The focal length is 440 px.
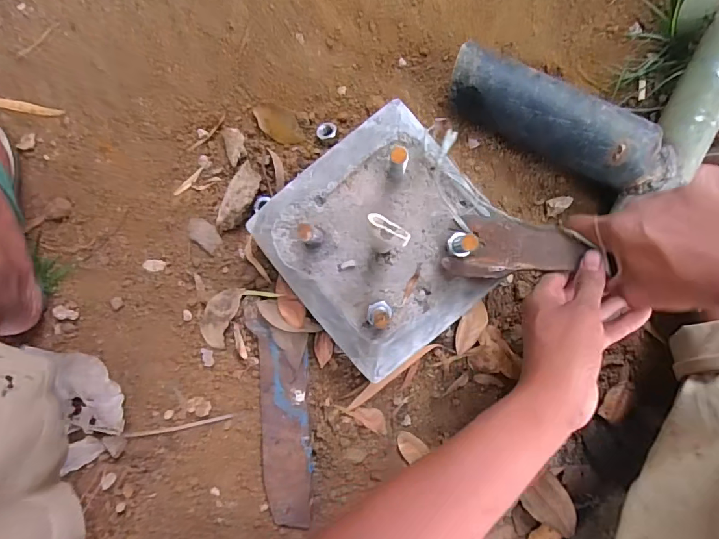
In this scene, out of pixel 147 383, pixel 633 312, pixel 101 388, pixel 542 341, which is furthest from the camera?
pixel 147 383

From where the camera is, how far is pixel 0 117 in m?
0.559

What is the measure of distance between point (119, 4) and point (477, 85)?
1.470ft

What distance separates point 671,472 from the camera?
0.361 meters

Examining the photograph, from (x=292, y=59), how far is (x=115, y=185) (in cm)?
25.4

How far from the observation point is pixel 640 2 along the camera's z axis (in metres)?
0.501

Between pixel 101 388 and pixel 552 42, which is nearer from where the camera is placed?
pixel 101 388

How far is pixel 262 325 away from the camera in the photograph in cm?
47.8

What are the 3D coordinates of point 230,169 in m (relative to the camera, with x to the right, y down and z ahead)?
(-0.147, -0.116, 0.528)

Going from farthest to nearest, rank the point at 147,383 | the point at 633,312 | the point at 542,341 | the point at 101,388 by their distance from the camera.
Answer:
the point at 147,383 → the point at 101,388 → the point at 633,312 → the point at 542,341

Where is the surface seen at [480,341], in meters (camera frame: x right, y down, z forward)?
(0.137, 0.080, 0.486)

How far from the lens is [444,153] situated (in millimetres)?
424

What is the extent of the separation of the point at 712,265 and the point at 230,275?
0.448m

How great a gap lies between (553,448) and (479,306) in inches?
7.93

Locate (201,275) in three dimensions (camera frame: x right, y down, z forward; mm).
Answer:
(-175, 6, 513)

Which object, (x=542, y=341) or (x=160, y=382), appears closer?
(x=542, y=341)

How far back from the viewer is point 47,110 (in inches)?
22.51

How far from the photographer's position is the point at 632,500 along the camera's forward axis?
37.8cm

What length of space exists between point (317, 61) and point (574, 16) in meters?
0.315

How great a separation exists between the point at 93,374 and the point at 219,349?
0.378 feet

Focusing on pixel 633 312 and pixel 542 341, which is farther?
pixel 633 312

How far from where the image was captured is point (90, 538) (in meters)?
0.476

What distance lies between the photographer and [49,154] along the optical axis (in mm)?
555
